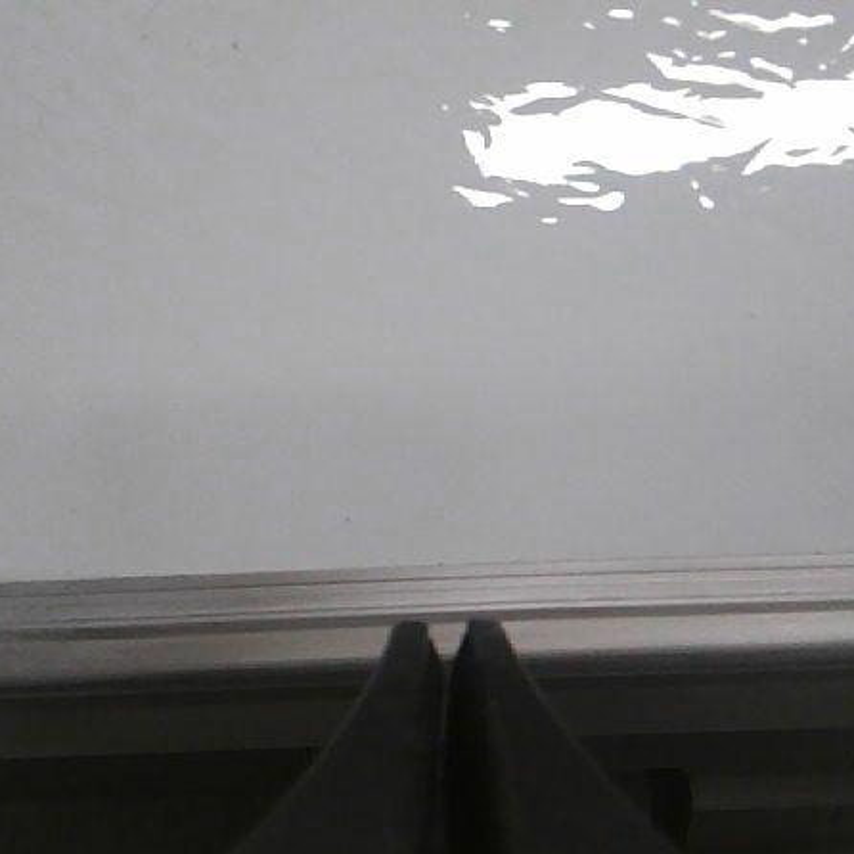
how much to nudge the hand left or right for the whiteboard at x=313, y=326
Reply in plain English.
The horizontal offset in the image from the tool tip to the whiteboard at x=313, y=326 is 1.0 in to the left.

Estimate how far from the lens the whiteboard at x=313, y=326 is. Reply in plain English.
The depth of the whiteboard at x=313, y=326 is 7.7 in.

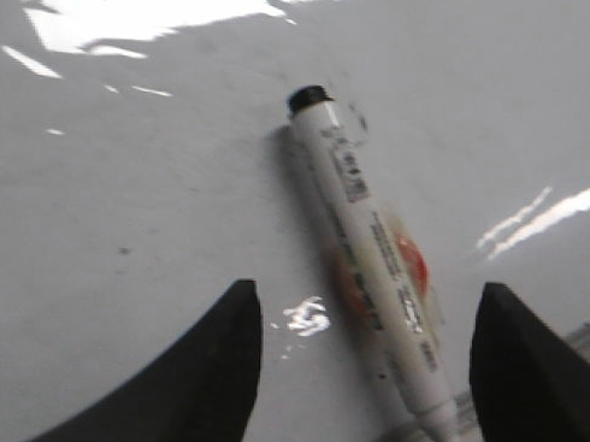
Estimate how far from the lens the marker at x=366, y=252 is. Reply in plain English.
The depth of the marker at x=366, y=252 is 7.1 in.

